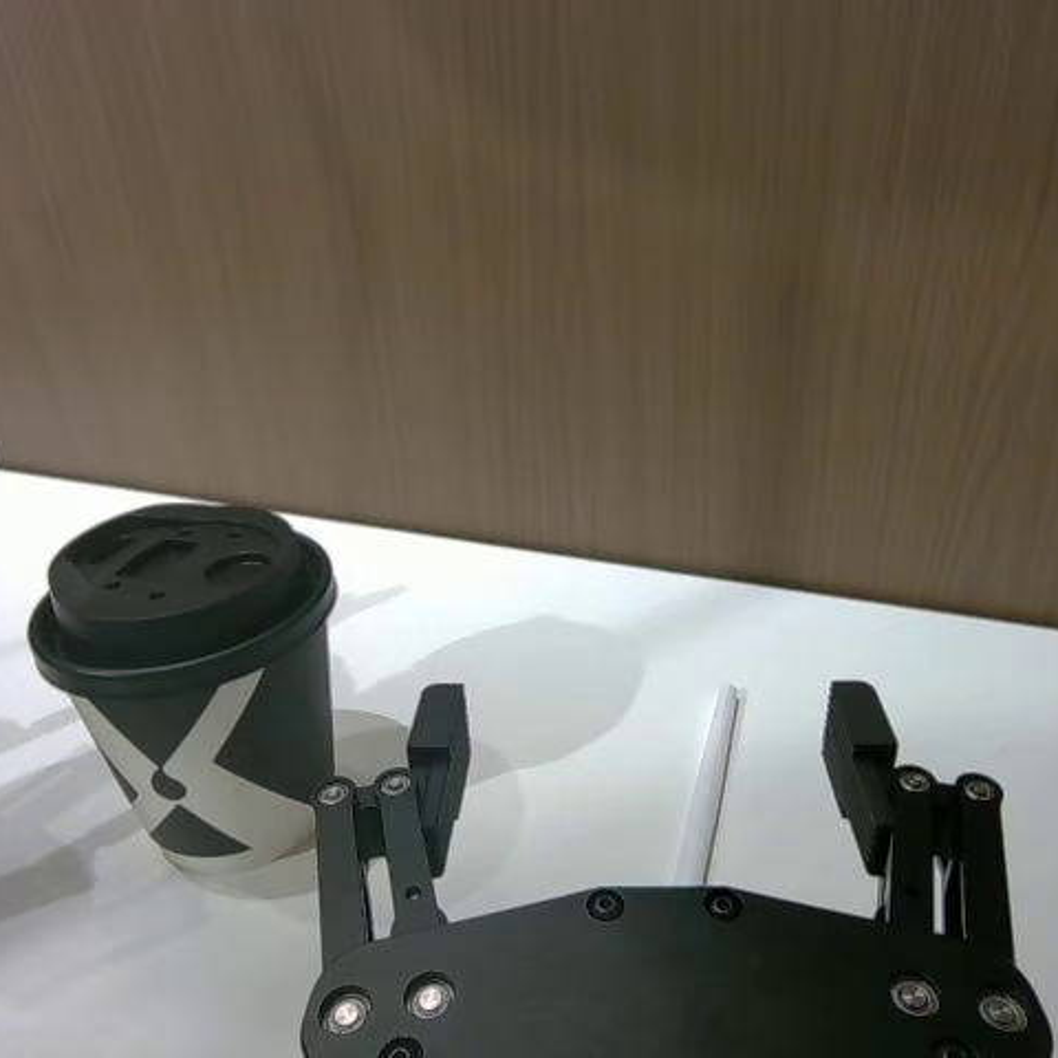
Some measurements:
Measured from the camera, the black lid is 25.9 cm away.
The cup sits 24.3 cm from the camera.
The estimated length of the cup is 12.1 cm.
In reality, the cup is 8.1 cm wide.
